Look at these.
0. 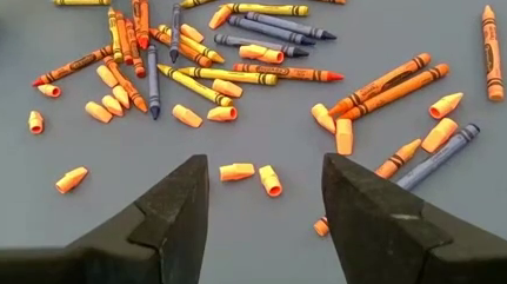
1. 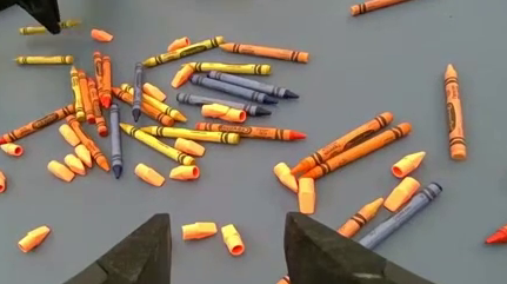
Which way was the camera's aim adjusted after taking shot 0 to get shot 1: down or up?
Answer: Up
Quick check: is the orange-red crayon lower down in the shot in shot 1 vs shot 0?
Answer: Yes
